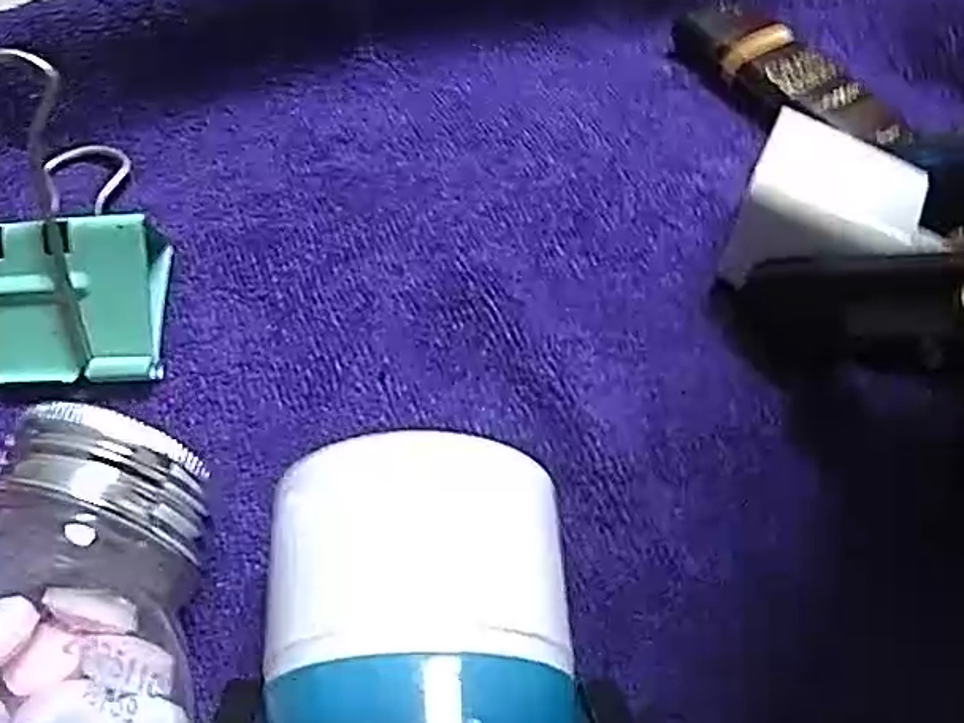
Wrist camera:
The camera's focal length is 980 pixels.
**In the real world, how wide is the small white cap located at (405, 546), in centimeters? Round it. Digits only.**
3

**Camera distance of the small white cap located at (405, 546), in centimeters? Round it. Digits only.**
10

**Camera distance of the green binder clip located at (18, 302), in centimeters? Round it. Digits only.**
14

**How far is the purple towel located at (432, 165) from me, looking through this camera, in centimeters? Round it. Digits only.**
18

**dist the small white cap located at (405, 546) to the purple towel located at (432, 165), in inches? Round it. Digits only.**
4

